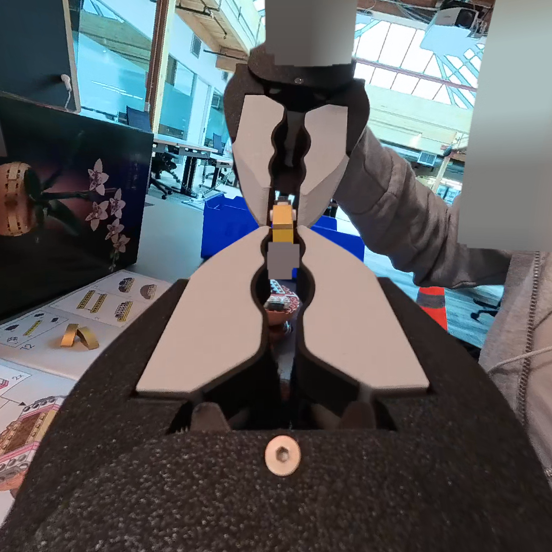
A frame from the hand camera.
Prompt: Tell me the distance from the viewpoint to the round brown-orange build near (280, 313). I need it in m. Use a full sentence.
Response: Relative to the camera, the round brown-orange build near (280, 313) sits at a depth of 0.309 meters.

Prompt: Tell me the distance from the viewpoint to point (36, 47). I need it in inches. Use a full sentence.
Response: In camera coordinates, point (36, 47) has a depth of 13.5 inches.

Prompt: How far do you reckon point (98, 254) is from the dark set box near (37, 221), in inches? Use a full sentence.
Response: From point (98, 254) to the dark set box near (37, 221) it is 3.8 inches.

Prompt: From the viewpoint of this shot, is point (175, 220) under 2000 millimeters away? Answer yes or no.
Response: Yes

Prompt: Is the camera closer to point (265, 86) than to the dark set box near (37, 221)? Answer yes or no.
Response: Yes

